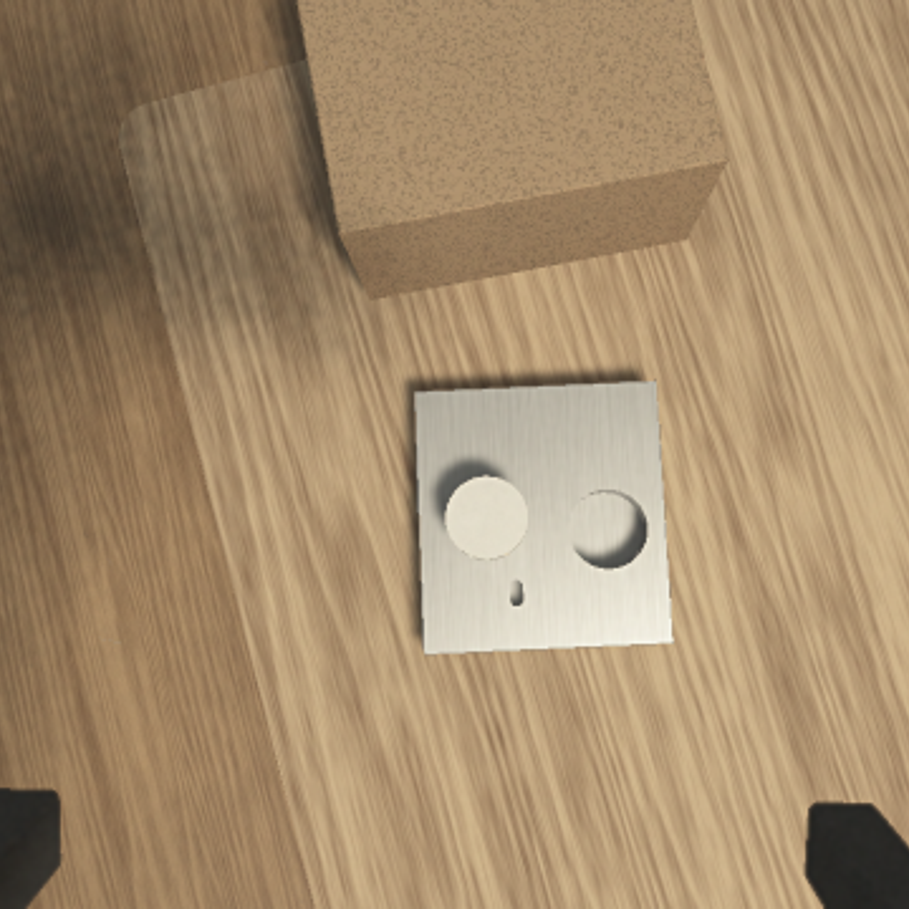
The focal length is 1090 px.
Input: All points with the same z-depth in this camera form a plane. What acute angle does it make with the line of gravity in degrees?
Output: 83
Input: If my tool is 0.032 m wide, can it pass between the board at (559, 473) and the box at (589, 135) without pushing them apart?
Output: Yes.
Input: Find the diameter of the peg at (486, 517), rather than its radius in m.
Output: 0.031
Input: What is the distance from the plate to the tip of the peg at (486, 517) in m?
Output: 0.021
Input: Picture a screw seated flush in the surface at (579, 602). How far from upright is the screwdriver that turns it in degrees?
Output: 0
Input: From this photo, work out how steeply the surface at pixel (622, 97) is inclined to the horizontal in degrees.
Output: 0
